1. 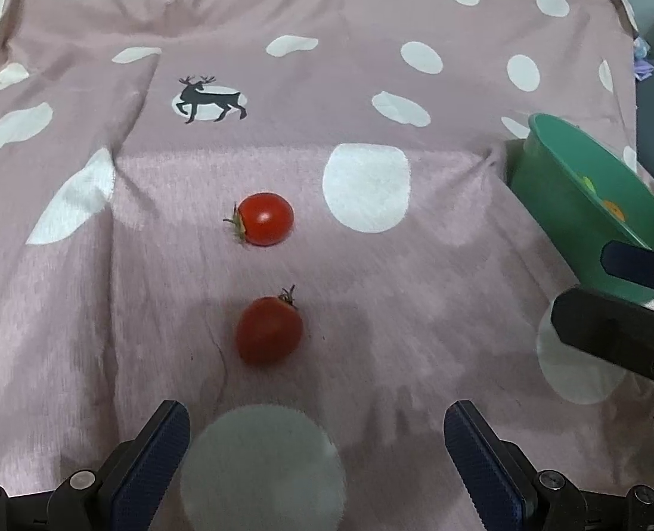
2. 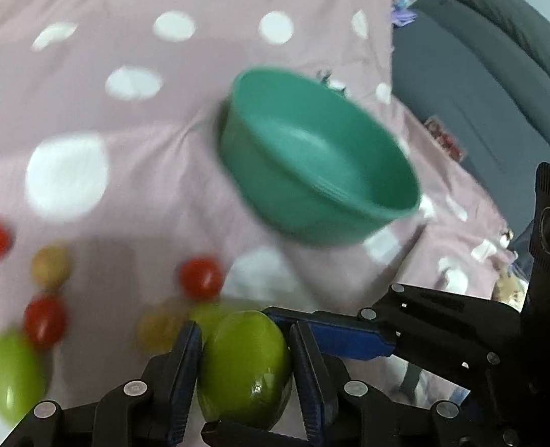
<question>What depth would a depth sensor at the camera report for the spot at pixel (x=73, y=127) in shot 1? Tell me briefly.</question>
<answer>Maybe 0.24 m.</answer>
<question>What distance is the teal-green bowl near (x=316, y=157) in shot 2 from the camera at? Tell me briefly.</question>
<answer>Depth: 0.38 m.</answer>
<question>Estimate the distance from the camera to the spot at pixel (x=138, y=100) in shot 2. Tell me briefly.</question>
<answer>Roughly 0.30 m from the viewpoint.</answer>
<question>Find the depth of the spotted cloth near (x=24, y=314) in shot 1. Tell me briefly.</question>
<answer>The depth is 0.12 m.</answer>
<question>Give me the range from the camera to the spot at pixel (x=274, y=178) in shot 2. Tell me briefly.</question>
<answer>Around 0.22 m.</answer>
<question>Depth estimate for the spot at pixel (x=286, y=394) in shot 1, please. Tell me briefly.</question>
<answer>Approximately 0.15 m.</answer>
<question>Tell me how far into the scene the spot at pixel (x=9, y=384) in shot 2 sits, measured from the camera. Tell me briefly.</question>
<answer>0.09 m or so.</answer>
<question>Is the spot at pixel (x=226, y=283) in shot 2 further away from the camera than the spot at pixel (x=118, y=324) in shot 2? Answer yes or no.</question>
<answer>yes</answer>
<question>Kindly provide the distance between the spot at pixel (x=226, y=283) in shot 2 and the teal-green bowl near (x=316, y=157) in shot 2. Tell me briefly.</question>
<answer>I get 0.23 m.</answer>
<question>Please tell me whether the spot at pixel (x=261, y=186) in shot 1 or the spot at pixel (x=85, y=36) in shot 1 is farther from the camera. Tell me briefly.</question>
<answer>I think the spot at pixel (x=85, y=36) in shot 1.</answer>
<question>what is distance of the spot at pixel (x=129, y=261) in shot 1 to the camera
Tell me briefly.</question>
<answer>Its depth is about 0.17 m.</answer>
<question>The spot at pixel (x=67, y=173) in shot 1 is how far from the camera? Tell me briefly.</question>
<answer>About 0.21 m.</answer>
